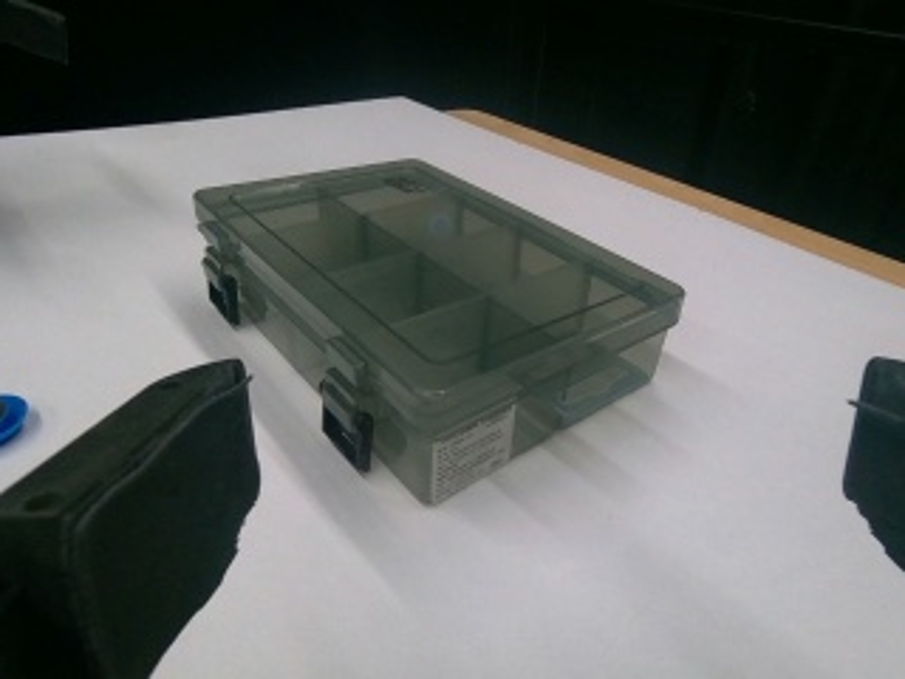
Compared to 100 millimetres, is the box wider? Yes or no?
yes
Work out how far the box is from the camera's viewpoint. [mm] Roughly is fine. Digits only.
232
